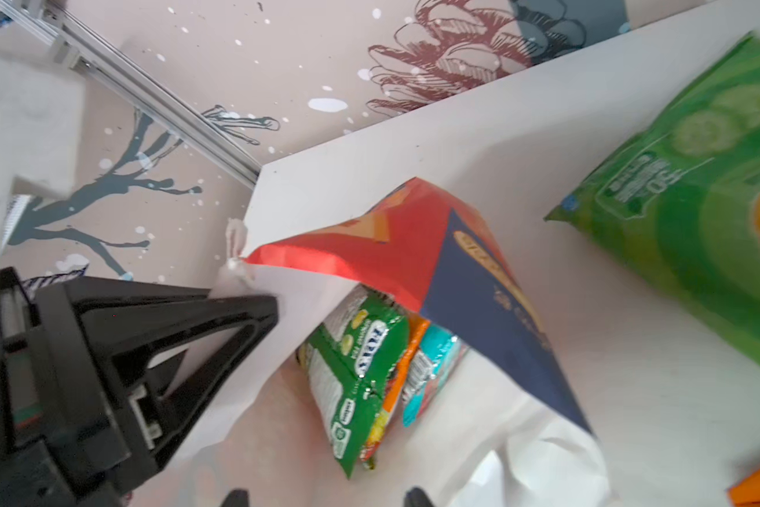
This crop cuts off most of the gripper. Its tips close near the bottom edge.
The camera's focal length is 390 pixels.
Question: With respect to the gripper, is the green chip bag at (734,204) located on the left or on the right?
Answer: right

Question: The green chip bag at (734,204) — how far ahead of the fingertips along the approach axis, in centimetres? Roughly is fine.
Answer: 16

